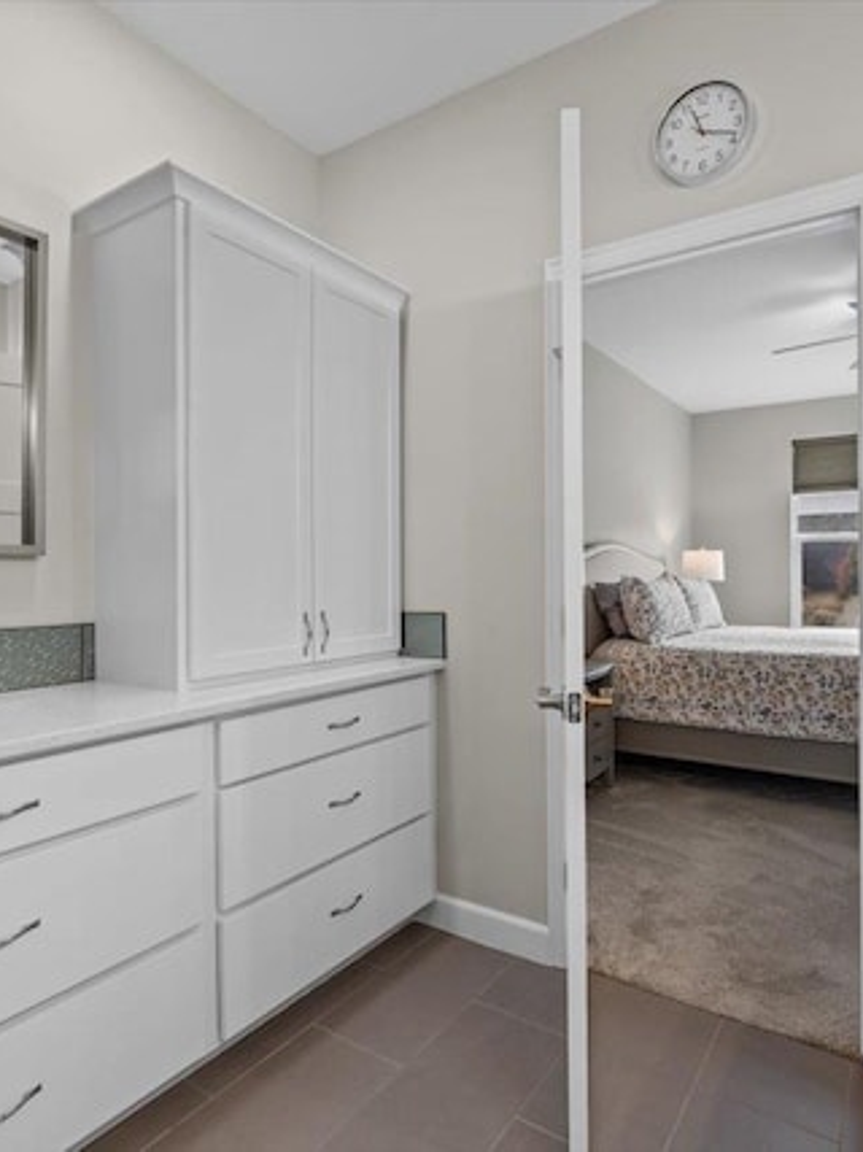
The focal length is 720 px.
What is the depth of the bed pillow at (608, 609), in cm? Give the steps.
Edge pixels: (604, 581), (614, 637)
True span ~ 36.5 cm
Apparent span = sqrt((614 - 604)**2 + (637 - 581)**2) = 57 px
Depth = focal length * true span / apparent span = 720 * 36.5 / 57 = 461.1 cm
